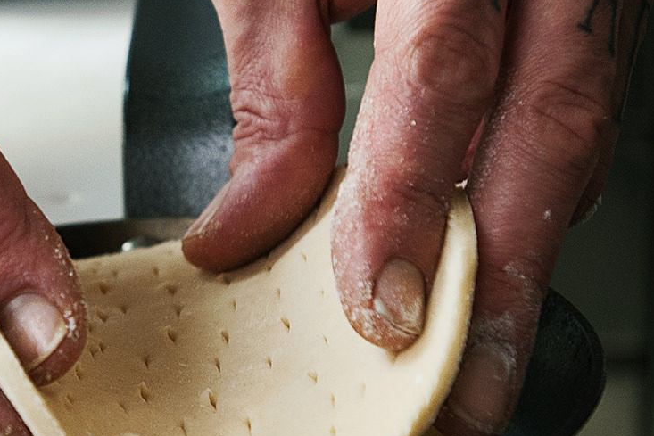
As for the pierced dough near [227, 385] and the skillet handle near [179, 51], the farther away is the skillet handle.
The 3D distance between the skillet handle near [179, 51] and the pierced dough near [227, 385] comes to 15.8 cm.
